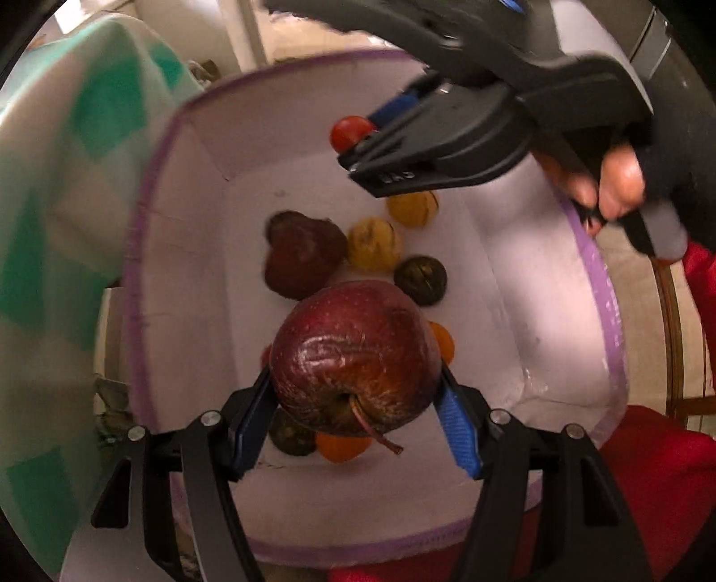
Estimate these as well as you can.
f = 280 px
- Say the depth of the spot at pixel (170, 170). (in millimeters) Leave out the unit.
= 163
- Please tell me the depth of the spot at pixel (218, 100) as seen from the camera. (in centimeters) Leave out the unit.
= 18.3
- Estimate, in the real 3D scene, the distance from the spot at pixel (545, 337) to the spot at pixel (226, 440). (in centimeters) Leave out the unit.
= 22.5
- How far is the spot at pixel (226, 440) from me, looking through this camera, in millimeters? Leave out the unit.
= 66
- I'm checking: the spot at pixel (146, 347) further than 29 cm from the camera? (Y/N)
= N
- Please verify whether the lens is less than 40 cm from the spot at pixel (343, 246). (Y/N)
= Y
